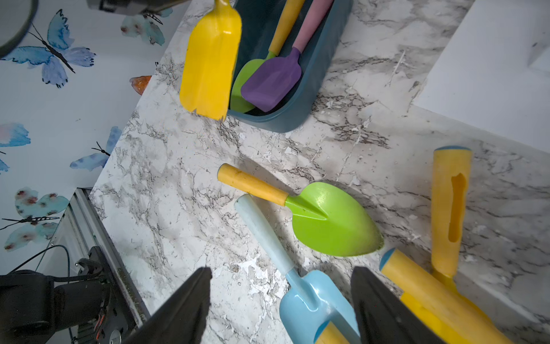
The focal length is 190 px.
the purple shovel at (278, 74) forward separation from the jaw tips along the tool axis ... 235 mm.
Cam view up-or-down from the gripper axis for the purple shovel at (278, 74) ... Up.
